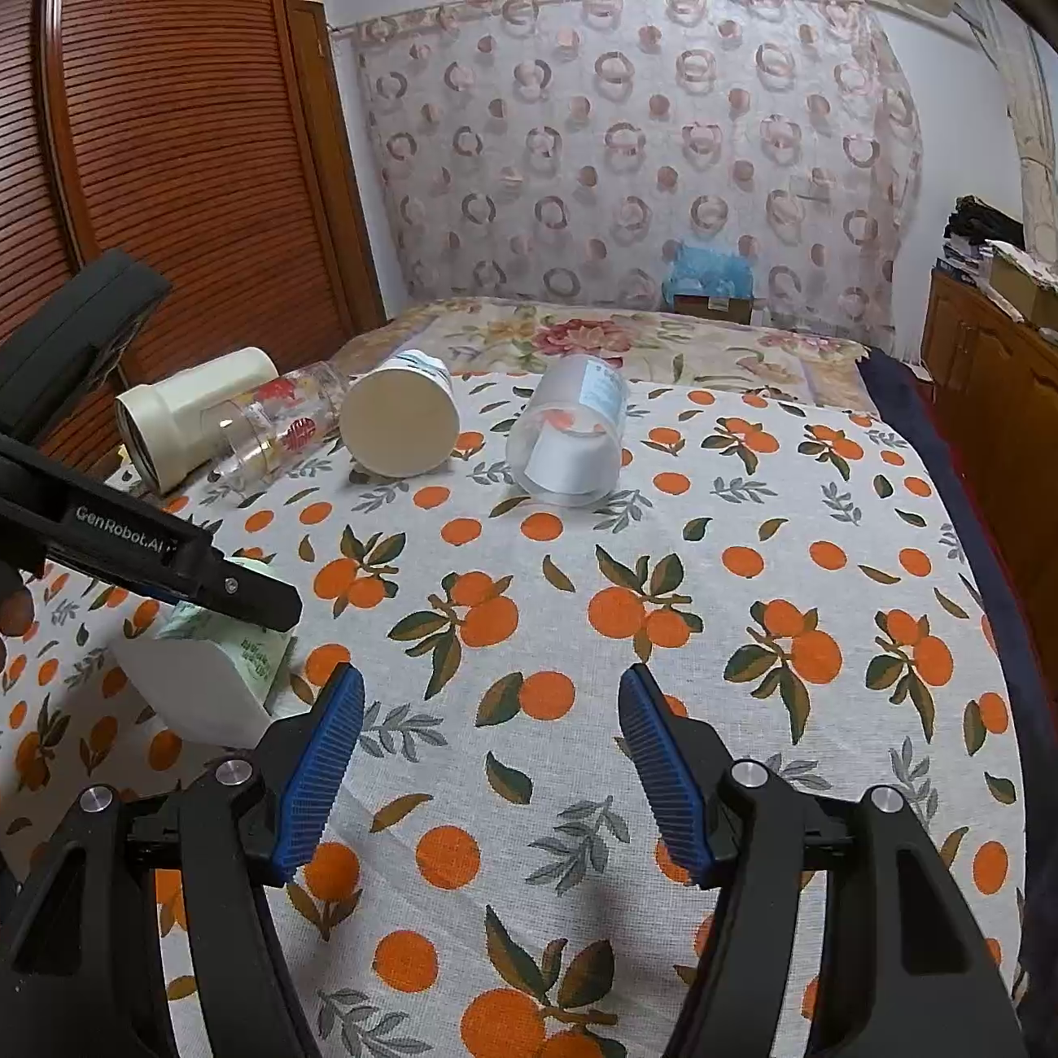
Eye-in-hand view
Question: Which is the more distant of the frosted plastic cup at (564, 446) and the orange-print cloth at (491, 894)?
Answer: The frosted plastic cup is the more distant one.

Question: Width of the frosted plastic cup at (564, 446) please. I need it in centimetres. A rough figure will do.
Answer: Somewhere near 5 centimeters.

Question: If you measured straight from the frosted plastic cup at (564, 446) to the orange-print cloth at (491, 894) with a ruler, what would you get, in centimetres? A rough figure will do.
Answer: It's about 20 centimeters.

